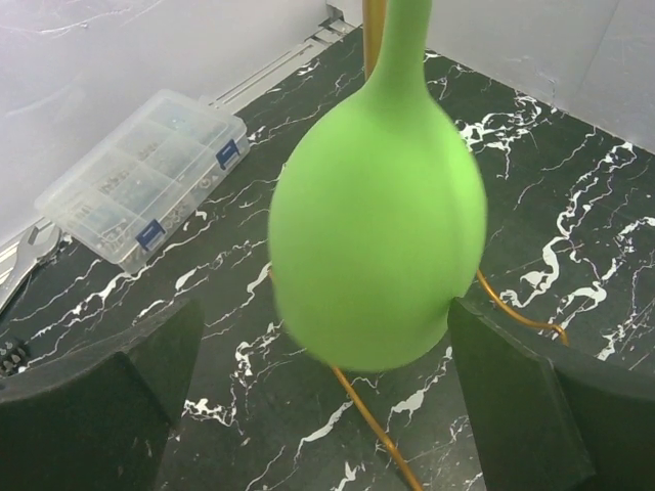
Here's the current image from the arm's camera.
Measured from the camera, pixel column 571, row 150 sits behind pixel column 267, row 440 by 11 centimeters.
Between pixel column 571, row 150 and pixel column 219, row 284, the distance is 39 centimeters.
From pixel column 405, row 389 to pixel column 366, row 144 it is 28 centimeters.
Pixel column 219, row 284 has a depth from the camera of 43 centimeters.
When pixel column 616, row 242 and pixel column 306, row 433 are compared by distance to the camera, the closer is pixel column 306, row 433.
Seen from the camera, pixel column 366, row 144 lies at a depth of 11 centimeters.
